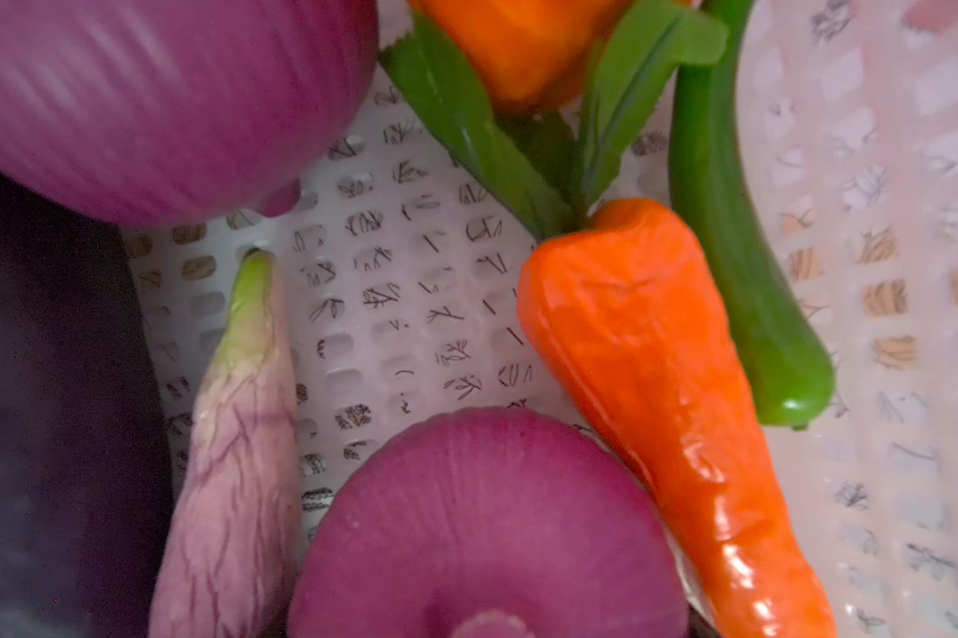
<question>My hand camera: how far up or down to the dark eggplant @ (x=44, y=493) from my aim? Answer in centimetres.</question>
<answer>3.2 centimeters up in the tool frame.</answer>
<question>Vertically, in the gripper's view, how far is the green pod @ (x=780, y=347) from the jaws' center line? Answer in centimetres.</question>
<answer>Moving 5.2 centimeters up aligns it.</answer>
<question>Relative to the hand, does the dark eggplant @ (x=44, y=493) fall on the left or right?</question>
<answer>Left.</answer>
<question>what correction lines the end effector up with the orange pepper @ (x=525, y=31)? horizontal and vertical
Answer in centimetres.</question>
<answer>Shift it 0.7 centimeters right and 10.4 centimeters up.</answer>
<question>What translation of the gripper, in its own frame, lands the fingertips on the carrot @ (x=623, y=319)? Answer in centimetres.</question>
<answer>Move 2.5 centimeters right, 6.3 centimeters up and 0.8 centimeters forward.</answer>
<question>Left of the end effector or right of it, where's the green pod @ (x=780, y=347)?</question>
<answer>Right for the green pod @ (x=780, y=347).</answer>
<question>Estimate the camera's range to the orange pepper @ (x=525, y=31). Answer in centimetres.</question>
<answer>Looks like 6.8 centimeters.</answer>
